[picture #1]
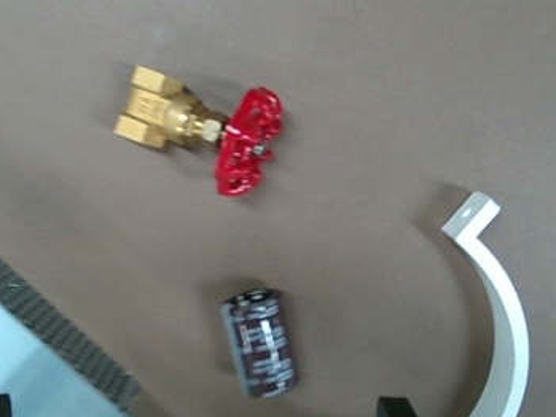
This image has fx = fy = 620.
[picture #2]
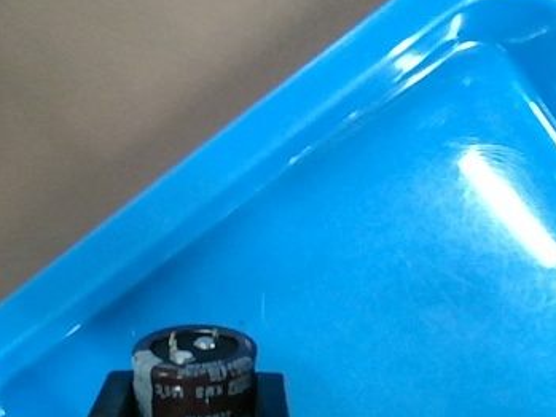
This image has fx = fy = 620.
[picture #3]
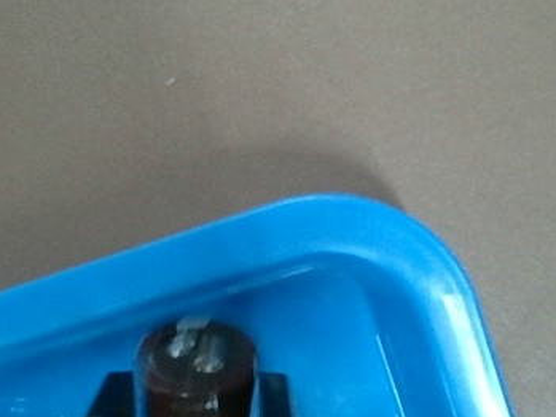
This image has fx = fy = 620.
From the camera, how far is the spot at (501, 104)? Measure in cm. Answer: 17.1 centimetres
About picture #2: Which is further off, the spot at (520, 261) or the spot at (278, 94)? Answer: the spot at (520, 261)
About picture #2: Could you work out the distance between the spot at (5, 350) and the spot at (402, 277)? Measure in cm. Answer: 12.8 centimetres
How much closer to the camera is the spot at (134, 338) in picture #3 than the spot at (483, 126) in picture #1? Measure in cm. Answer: 13.6 centimetres
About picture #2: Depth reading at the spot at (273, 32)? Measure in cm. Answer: 19.4 centimetres
